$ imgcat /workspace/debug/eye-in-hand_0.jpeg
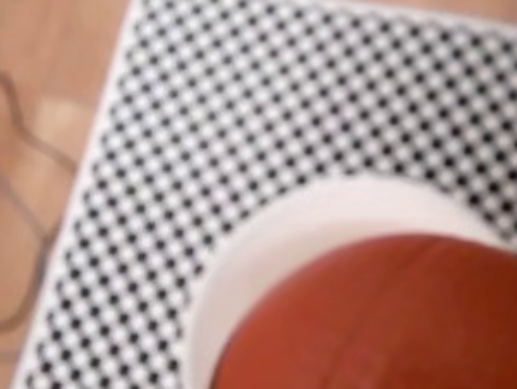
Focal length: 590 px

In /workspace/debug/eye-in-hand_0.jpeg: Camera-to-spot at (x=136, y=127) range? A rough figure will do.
about 28 centimetres
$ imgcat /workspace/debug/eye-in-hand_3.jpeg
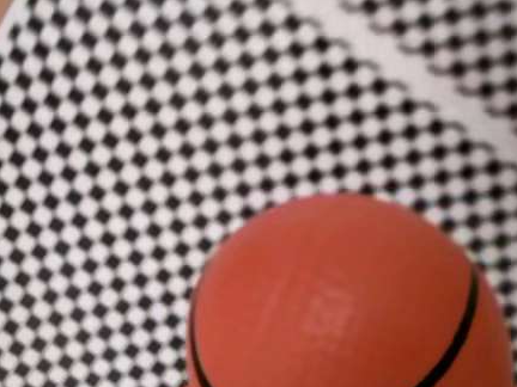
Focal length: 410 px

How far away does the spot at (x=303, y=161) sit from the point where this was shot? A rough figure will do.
about 16 centimetres
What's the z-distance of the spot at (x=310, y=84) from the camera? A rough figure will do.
about 15 centimetres
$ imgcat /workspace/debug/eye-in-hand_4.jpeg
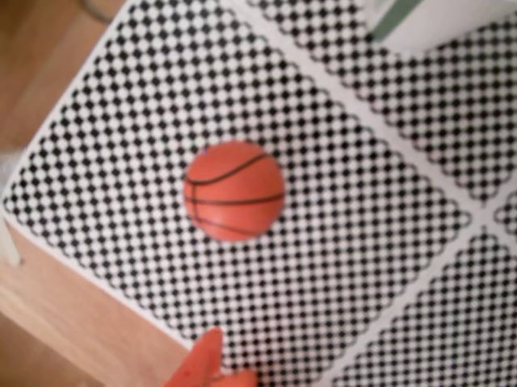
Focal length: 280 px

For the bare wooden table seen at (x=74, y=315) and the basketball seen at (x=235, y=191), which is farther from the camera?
the bare wooden table
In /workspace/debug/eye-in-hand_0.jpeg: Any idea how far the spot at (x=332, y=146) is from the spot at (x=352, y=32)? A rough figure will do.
about 5 centimetres
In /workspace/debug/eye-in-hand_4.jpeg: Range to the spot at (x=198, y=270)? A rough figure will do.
about 22 centimetres
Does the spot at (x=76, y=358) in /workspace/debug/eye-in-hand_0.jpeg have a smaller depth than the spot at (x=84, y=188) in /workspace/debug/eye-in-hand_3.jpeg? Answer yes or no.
no
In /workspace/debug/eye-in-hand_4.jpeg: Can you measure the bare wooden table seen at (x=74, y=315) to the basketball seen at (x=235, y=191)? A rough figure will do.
about 18 centimetres
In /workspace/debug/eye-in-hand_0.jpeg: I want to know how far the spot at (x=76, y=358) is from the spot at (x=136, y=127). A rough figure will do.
about 10 centimetres
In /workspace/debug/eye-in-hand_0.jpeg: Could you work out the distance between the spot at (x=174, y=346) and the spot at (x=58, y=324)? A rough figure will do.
about 5 centimetres
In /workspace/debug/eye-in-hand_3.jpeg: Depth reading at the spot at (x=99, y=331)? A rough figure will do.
about 18 centimetres
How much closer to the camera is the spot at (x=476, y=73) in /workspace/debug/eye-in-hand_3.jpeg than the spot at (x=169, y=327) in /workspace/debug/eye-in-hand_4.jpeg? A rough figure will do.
7 centimetres
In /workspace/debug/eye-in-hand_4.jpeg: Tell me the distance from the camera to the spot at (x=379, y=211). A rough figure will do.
about 21 centimetres
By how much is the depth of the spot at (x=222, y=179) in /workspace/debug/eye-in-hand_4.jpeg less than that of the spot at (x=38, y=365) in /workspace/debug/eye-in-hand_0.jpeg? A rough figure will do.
13 centimetres
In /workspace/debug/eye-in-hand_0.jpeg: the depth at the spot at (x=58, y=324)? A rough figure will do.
about 27 centimetres
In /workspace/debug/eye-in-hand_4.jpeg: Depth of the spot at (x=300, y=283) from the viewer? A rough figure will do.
about 22 centimetres
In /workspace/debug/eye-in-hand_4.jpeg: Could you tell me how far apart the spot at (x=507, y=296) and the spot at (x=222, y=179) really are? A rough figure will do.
about 24 centimetres
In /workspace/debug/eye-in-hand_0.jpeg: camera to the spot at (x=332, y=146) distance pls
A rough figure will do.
about 26 centimetres
